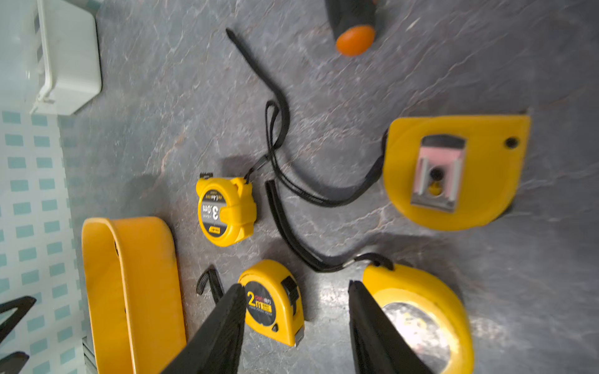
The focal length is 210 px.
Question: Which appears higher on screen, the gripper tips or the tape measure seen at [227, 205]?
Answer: the tape measure seen at [227, 205]

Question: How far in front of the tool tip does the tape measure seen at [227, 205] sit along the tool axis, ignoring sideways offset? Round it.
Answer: 9 centimeters

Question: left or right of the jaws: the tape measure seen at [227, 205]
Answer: left

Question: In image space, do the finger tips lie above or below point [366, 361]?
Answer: above

